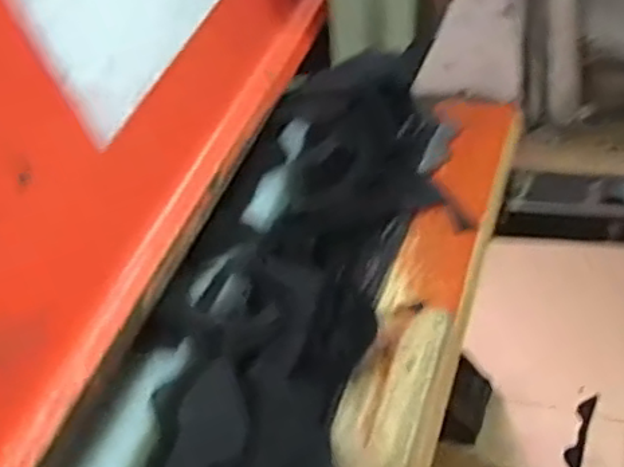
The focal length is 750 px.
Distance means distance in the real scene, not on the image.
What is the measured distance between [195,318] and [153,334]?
0.038 meters

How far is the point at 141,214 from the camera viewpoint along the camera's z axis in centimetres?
65.5

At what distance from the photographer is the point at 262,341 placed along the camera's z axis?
61.8 centimetres

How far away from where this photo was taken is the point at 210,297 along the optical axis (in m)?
0.705

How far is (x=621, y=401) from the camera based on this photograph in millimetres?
1625

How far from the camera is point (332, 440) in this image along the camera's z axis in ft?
1.966

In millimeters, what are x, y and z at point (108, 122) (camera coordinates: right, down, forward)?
(-157, -87, 612)

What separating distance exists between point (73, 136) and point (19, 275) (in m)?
0.110

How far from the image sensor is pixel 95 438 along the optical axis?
62.1 cm

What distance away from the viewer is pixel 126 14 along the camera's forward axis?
2.051ft

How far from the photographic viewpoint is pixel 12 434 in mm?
566

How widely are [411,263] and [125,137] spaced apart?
0.272 m

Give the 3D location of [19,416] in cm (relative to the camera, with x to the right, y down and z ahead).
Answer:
(-20.6, 13.1, 57.1)

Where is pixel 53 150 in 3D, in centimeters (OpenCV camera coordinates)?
(-18.5, -6.0, 57.3)

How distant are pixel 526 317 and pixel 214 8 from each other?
1233 mm

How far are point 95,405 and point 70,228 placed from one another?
0.469 feet

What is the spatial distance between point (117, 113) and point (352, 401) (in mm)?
299

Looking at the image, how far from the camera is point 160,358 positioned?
663mm
